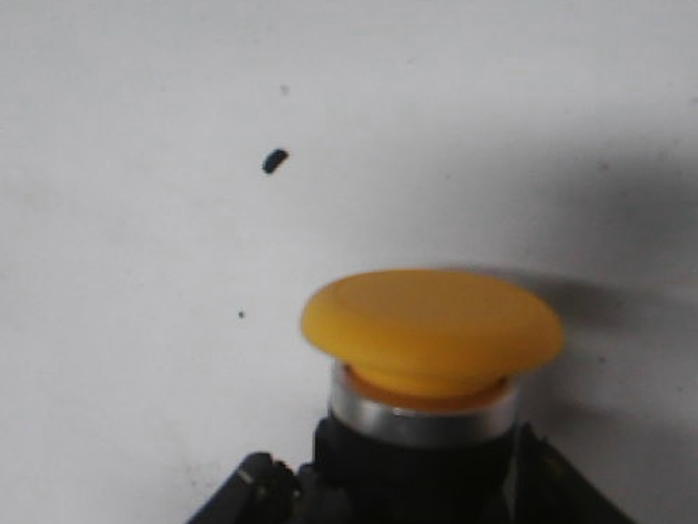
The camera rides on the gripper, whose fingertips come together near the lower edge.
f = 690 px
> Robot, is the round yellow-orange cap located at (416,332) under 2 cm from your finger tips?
No.
